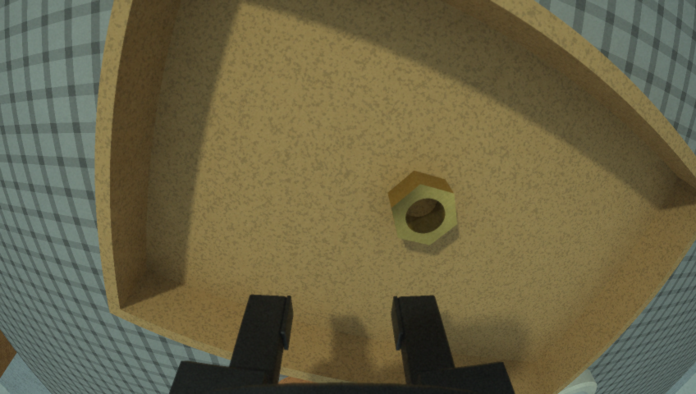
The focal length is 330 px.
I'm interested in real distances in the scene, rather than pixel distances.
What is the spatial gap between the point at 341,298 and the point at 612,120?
16.8 centimetres

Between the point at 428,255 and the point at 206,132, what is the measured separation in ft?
0.382

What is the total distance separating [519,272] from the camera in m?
0.164

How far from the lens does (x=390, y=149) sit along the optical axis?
0.132m

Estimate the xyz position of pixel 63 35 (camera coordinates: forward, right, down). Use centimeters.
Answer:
(10.4, -13.7, -7.8)

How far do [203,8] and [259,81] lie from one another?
3.8 cm

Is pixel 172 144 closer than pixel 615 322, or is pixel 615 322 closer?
pixel 172 144

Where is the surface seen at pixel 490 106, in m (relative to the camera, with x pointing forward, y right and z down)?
(0.123, 0.058, -0.037)

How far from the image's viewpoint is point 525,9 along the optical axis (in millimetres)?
76

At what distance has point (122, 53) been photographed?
0.081 metres

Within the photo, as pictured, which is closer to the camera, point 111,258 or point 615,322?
point 111,258

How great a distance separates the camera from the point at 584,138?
128mm

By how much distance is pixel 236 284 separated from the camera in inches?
6.53

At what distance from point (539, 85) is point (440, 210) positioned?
0.070m

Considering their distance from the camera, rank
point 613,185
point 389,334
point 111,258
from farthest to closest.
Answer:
point 389,334 → point 613,185 → point 111,258

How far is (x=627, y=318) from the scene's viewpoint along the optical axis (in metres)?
0.148

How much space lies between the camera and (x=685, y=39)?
0.328 ft
